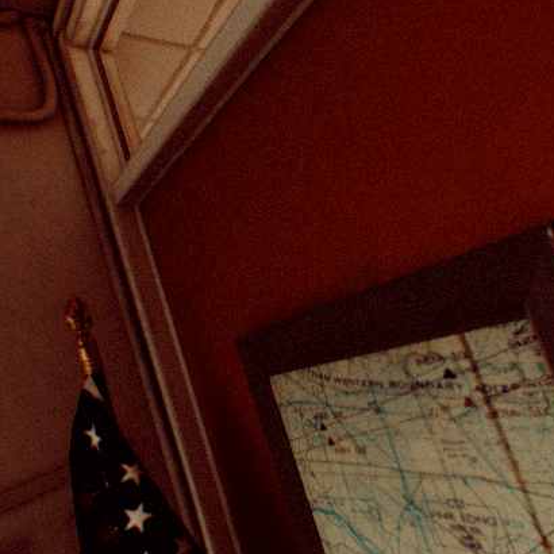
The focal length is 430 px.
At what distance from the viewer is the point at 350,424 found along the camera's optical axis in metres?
0.81

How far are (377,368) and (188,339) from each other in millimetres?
729

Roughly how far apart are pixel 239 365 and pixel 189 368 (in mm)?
279

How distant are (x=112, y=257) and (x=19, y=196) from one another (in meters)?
0.30

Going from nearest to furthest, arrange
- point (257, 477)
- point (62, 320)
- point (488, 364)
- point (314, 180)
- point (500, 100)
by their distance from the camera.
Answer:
point (500, 100) → point (488, 364) → point (314, 180) → point (257, 477) → point (62, 320)

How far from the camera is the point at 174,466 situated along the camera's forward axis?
130 centimetres

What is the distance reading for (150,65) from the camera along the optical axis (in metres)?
1.81

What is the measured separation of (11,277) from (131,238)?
326mm

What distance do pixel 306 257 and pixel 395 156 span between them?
28cm

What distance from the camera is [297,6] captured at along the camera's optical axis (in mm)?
741

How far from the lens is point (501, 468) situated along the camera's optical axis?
0.59 meters

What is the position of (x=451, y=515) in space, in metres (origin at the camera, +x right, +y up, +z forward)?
(0.27, -0.37, 0.67)

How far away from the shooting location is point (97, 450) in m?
0.97

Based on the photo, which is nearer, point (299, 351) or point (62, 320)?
point (299, 351)

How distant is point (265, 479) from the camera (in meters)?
1.13

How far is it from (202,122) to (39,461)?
0.93 metres

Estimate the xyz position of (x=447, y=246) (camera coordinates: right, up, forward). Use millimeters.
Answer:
(257, 46, 623)

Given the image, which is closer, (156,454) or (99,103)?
(156,454)

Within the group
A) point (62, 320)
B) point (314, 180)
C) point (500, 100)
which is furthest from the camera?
point (62, 320)

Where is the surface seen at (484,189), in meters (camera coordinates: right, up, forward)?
(0.29, 0.12, 0.56)

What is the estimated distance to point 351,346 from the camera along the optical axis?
2.49 ft

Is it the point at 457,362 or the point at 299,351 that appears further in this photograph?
the point at 299,351

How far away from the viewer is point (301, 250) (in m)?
0.87
